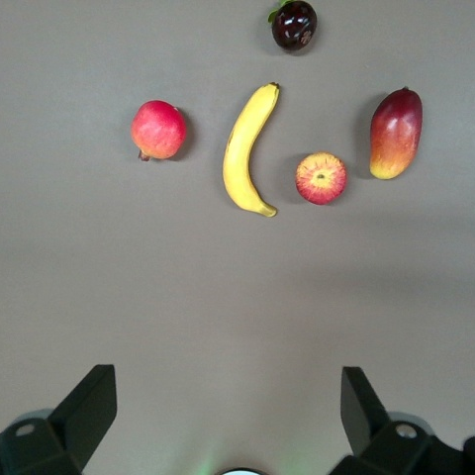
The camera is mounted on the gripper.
breadth of the oblong red-yellow mango-like fruit located at (398, 118) = 2.5 inches.
width (the apple located at (321, 172)) = 2.7 inches.
approx. length of the oblong red-yellow mango-like fruit located at (398, 118) = 4.5 inches.
the apple located at (321, 172) camera range = 20.4 inches.
3D distance between the apple located at (321, 172) and the oblong red-yellow mango-like fruit located at (398, 118) = 4.8 inches.
